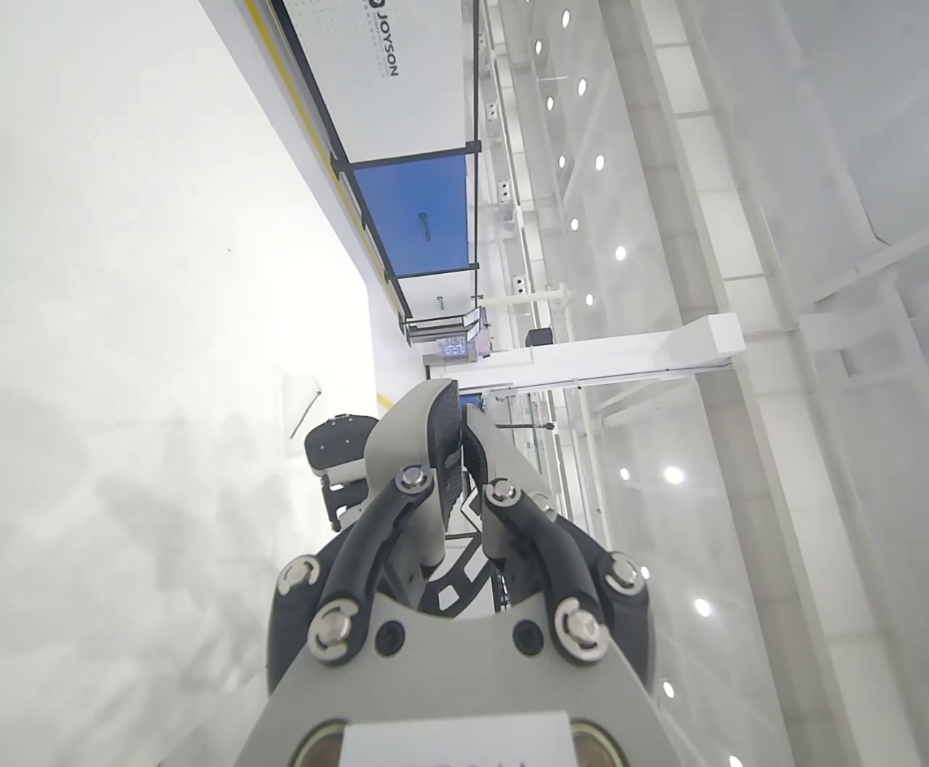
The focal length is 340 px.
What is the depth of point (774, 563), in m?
2.336
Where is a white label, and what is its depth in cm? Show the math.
Pixel: (524, 739)
Endpoints: (344, 739), (571, 739)
Size in the image = 571 - 344 = 227 px
True size ≈ 3.2 cm
Distance from the camera = focal length · true size / size in the image = 340 · 3.2 / 227 = 4.8 cm
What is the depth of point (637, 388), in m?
3.687
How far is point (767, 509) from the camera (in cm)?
238.0
